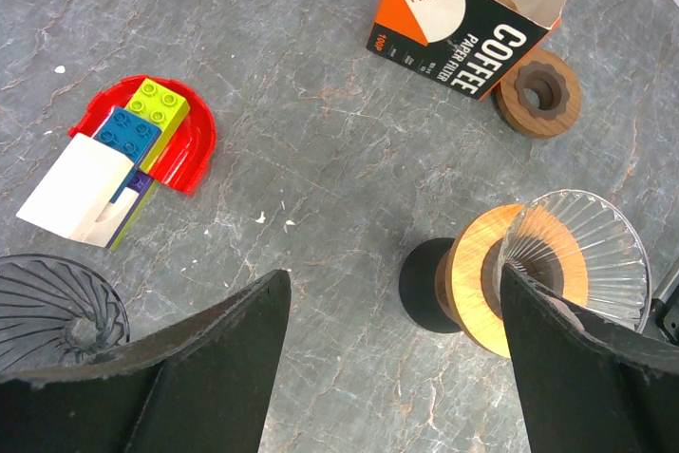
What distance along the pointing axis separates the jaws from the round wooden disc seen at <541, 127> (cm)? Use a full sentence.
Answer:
Along the gripper's pointing direction, the round wooden disc seen at <541, 127> lies ahead of the fingertips by 27.3 cm.
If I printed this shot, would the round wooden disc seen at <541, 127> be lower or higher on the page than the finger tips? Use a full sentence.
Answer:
The round wooden disc seen at <541, 127> is higher in the shot.
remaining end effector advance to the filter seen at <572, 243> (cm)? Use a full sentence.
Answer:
Counting only the direction the gripper points, the filter seen at <572, 243> is ahead of the jaw tips by 7.7 cm.
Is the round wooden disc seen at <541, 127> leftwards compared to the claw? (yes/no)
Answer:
No
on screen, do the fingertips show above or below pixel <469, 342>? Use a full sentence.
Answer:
The fingertips appear above pixel <469, 342> in the shot.
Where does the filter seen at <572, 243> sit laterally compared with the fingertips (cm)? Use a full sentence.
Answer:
Lining my fingers up with the filter seen at <572, 243> takes a sideways move of 11.3 cm right.
